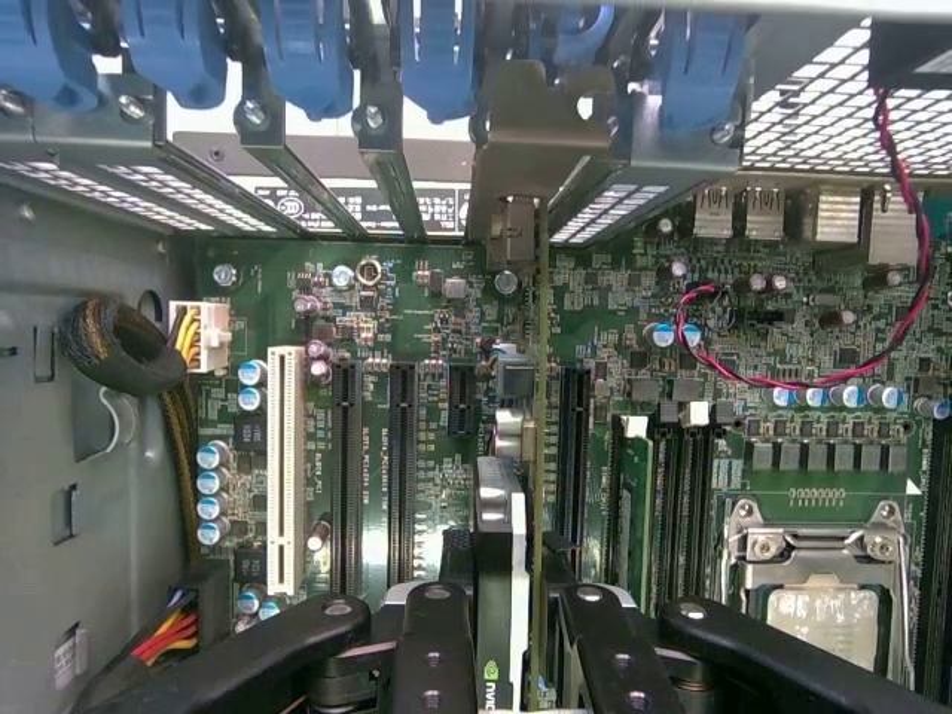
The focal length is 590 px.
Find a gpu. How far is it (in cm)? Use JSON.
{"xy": [505, 565], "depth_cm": 13.0}
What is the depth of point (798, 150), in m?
0.159
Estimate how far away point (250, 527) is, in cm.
21.2
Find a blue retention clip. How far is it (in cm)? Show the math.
Location: (433, 51)
Edge pixels: (402, 61), (473, 61)
Size in pixels = 473 - 402 = 71 px
True size: about 1.1 cm
Distance from the camera = focal length * true size / size in pixels = 590 * 1.1 / 71 = 9.1 cm
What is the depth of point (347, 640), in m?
0.094
